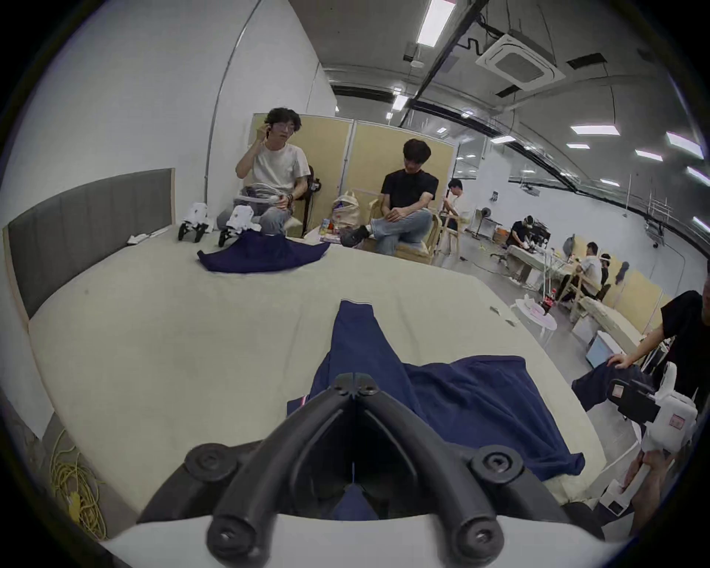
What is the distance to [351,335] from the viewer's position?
47.7cm

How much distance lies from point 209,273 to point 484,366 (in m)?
0.87

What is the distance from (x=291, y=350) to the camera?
0.42 m

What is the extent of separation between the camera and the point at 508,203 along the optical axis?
621.8 centimetres

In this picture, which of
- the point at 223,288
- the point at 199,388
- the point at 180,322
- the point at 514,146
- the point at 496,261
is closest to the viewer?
the point at 199,388

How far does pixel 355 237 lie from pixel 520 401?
1.21 m

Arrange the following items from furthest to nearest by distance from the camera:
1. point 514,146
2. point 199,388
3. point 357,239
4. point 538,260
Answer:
1. point 514,146
2. point 538,260
3. point 357,239
4. point 199,388

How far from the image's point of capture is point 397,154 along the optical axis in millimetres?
1692

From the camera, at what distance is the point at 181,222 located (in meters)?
1.12

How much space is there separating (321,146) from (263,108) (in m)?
0.91

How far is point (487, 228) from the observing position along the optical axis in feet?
21.63

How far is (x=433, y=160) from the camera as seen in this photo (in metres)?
1.63

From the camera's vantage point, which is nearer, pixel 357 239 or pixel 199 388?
pixel 199 388

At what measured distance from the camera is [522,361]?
46.8 cm

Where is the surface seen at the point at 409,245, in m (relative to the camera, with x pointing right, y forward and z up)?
(0.406, 1.497, 0.291)

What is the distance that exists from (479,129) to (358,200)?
643.0 centimetres

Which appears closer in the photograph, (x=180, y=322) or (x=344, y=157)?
(x=180, y=322)

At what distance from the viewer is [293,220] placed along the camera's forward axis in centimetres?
149.0

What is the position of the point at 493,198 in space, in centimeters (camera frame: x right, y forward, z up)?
(515.4, 626.4, 322.1)

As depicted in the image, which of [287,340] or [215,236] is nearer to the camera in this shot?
[287,340]

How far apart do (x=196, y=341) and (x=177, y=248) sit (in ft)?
2.19

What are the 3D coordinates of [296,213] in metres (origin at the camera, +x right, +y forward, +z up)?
(-0.549, 1.866, 0.674)

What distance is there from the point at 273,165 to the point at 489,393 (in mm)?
1604
